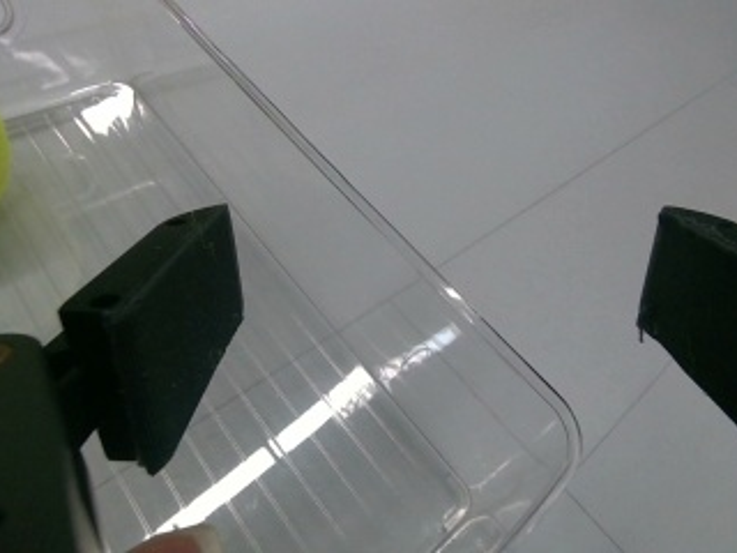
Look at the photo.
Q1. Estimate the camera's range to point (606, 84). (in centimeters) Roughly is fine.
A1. 30 cm.

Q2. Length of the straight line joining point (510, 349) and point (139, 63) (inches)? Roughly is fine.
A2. 9 in.

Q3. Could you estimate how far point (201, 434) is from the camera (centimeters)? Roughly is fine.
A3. 16 cm.

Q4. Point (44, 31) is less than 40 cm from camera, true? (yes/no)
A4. Yes.

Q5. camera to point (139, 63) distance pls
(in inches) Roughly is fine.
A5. 10 in.

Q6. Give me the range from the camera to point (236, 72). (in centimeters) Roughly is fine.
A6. 27 cm.

